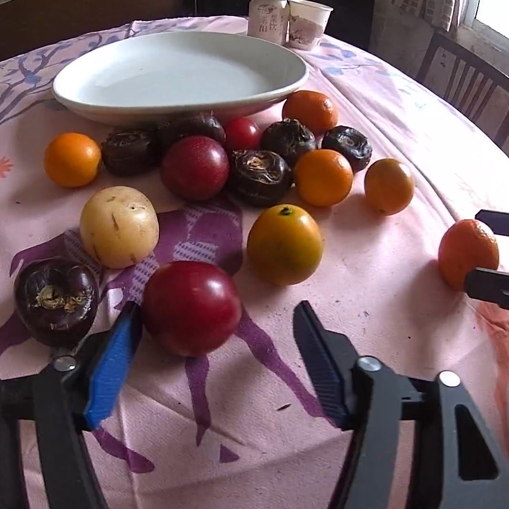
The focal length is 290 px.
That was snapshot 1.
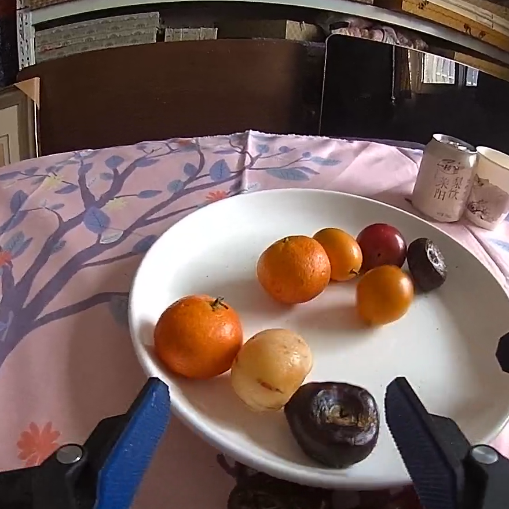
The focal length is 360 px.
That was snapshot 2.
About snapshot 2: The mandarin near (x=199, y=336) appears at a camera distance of 6 in.
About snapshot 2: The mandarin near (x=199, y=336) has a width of 2 in.
